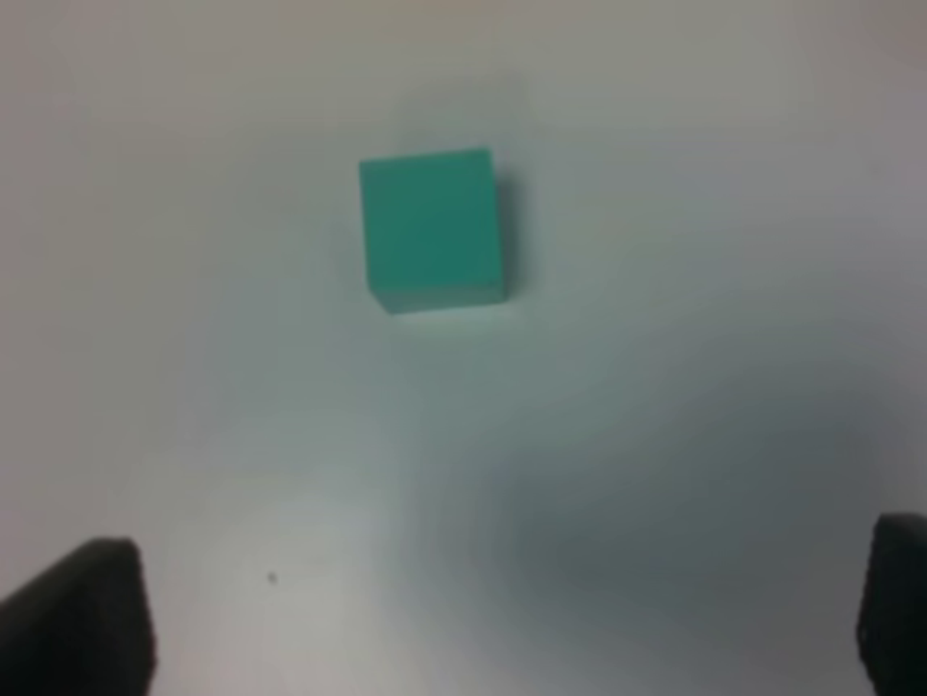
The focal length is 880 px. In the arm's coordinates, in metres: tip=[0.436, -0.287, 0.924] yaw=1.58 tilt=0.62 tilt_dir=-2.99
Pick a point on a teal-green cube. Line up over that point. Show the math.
Teal-green cube: pixel (432, 229)
Going straight down, the gripper lands at: (508, 556)
Gap right in the picture ~ -0.021 m
Gap up in the picture ~ 0.094 m
Picture right, in the arm's axes = (cos(yaw), sin(yaw)) = (cos(1.58), sin(1.58)) = (-0.009, 1.000)
Picture up, in the arm's axes = (-sin(yaw), cos(yaw)) = (-1.000, -0.009)
Move = gap right * picture right + gap up * picture up = -0.021 * (-0.009, 1.000) + 0.094 * (-1.000, -0.009) = (-0.094, -0.022) m
Target = tip + move = (0.436, -0.287) + (-0.094, -0.022) = (0.342, -0.309) m
Distance to move = sqrt((-0.094)**2 + (-0.022)**2) = 0.097 m
Already lined up (within 0.02 m)? 0.097 >= 0.02, so no
